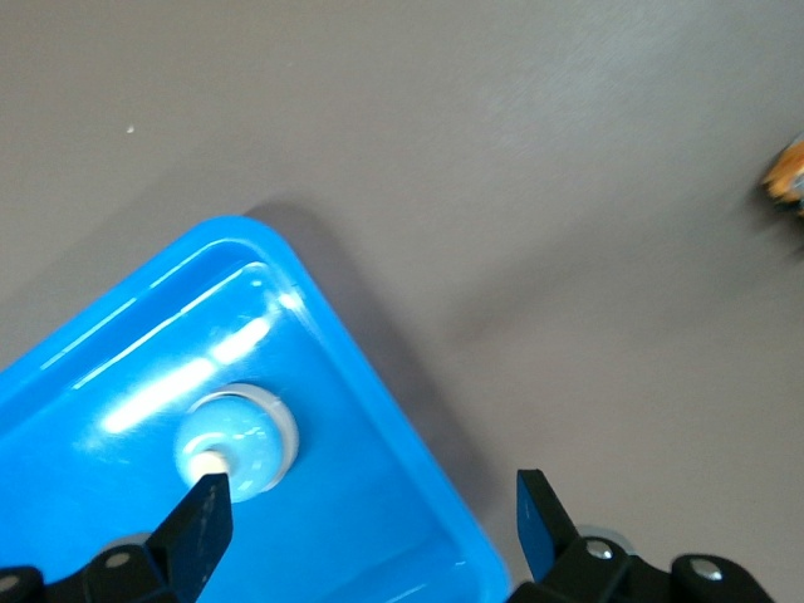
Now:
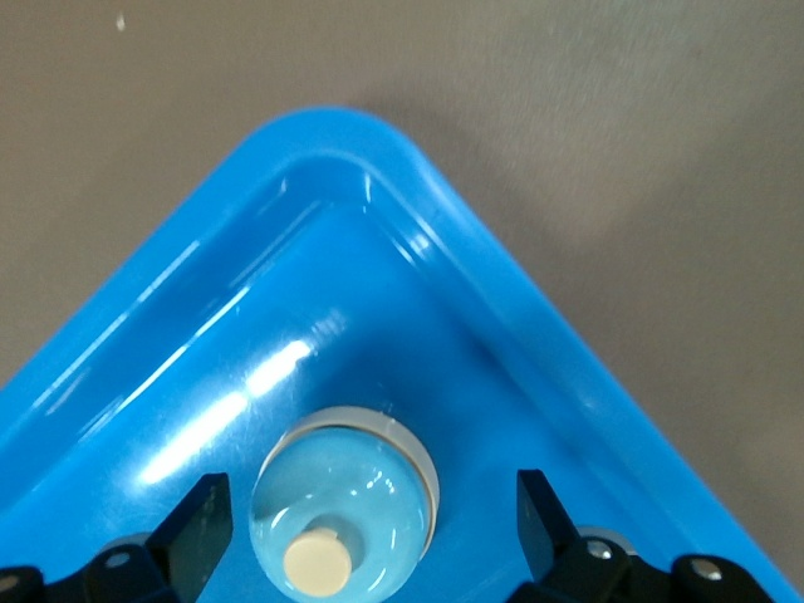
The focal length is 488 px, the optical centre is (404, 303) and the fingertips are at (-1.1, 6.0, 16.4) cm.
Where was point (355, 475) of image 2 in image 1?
[241, 425]
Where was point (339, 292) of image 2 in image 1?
[246, 317]
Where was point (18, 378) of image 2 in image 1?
[29, 354]
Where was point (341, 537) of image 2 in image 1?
[226, 457]
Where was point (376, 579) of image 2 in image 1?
[243, 483]
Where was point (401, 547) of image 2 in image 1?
[262, 469]
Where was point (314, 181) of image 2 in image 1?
[233, 252]
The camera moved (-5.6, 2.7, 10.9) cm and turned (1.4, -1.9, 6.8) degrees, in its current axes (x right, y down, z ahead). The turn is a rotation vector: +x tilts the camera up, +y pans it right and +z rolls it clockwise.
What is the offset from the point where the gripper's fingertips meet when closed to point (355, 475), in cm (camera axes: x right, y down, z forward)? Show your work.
Match in image 1: (241, 425)
Lens distortion: small
With the camera's turn undone = (241, 425) rotated by (-1.4, 1.9, -6.8) degrees = (274, 454)
Parallax in x = 274 - 355 = -81 px
Pixels from centre = 274 - 404 = -130 px
Depth = (focal length * move right - pixels from centre * move ahead) / parallax = (488 * (-5.6) - (-130) * 10.9) / (-81) = (-2732.8 - (-1417)) / (-81) = -1315.8 / (-81) = 16.2 cm
Right of the camera = (x - centre x) * depth / focal length = (355 - 404) * 16.2 / 488 = -1.6 cm
Down from the camera = (y - centre y) * depth / focal length = (475 - 303) * 16.2 / 488 = 5.7 cm
From the fingertips = (right, down, depth) - fingertips = (-1.6, 5.7, 16.2) - (-1.1, 6.0, 16.4) = (-0.5, -0.3, -0.2) cm
Between the fingers? yes
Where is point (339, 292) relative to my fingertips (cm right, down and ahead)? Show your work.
Match in image 1: (246, 317)
Lens distortion: small
With the camera's turn undone = (246, 317) rotated by (-1.4, 1.9, -6.8) degrees = (267, 346)
Parallax in x = 267 - 339 = -72 px
Pixels from centre = 267 - 404 = -137 px
Depth = (focal length * move right - pixels from centre * move ahead) / parallax = (488 * (-5.6) - (-137) * 10.9) / (-72) = (-2732.8 - (-1493.3)) / (-72) = -1239.5 / (-72) = 17.2 cm
Right of the camera = (x - centre x) * depth / focal length = (339 - 404) * 17.2 / 488 = -2.3 cm
Down from the camera = (y - centre y) * depth / focal length = (292 - 303) * 17.2 / 488 = -0.4 cm
From the fingertips = (right, down, depth) - fingertips = (-2.3, -0.4, 17.2) - (-1.1, 6.0, 16.4) = (-1.2, -6.4, 0.8) cm
Between the fingers? no
